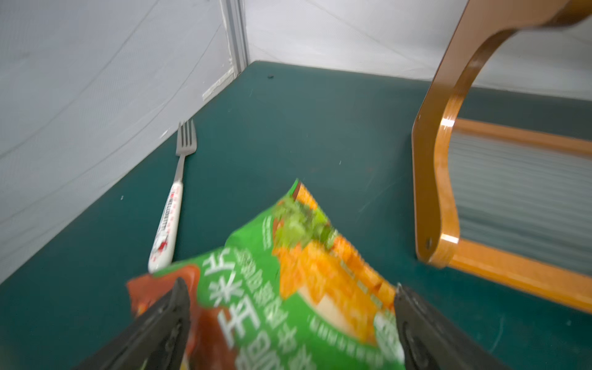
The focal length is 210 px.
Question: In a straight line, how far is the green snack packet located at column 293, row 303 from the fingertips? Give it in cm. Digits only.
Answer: 1.0

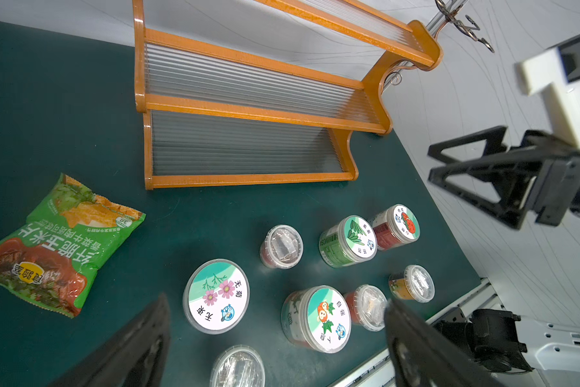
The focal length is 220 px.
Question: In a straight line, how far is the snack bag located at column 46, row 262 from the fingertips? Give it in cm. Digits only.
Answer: 32.5

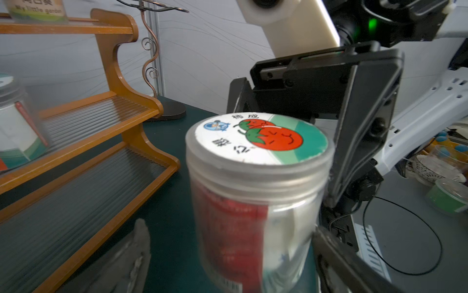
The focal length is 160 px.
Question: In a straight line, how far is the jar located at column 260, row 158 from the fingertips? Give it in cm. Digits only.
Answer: 5.5

